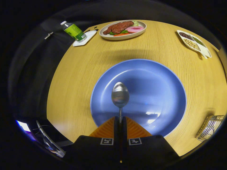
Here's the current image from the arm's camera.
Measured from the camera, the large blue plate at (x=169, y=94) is 139 mm away.
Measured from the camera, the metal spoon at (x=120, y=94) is 154 mm away.
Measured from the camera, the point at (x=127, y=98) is 155 mm away.
